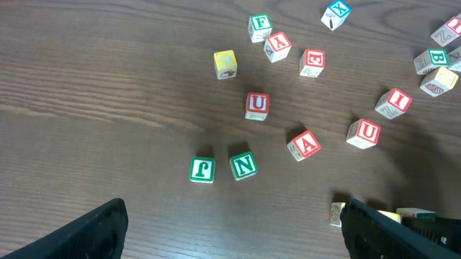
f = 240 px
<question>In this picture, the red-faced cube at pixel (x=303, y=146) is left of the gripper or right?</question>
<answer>right</answer>
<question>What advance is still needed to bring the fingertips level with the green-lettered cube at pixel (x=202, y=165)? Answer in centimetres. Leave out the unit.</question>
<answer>18.0</answer>
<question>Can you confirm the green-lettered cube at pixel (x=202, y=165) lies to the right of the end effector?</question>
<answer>no</answer>
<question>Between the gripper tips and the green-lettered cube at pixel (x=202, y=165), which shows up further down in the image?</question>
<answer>the gripper tips</answer>
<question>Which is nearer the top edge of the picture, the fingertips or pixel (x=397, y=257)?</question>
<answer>the fingertips</answer>
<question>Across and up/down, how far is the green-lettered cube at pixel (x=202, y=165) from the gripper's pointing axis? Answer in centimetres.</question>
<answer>left 3.8 and down 10.3</answer>
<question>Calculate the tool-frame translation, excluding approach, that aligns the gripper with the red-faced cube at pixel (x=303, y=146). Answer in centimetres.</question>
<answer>right 9.7 and down 8.7</answer>
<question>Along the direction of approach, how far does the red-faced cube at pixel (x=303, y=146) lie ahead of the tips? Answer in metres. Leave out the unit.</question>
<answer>0.204</answer>
